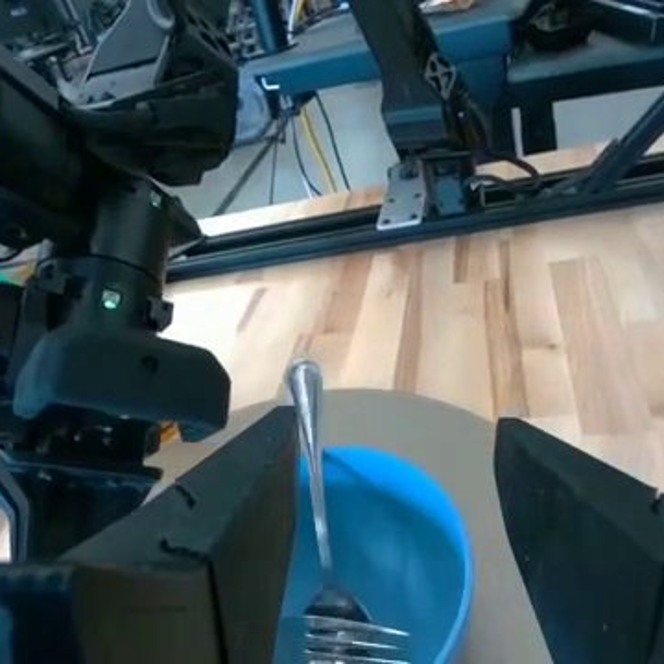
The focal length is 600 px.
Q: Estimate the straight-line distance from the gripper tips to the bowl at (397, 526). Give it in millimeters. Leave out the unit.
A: 224
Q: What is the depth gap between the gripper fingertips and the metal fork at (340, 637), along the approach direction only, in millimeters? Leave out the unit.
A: 127
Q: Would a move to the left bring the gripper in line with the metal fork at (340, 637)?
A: Yes
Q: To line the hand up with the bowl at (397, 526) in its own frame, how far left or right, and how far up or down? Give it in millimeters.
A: 18 right and 148 down
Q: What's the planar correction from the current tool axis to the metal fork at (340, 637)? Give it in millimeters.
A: 12 left and 181 down
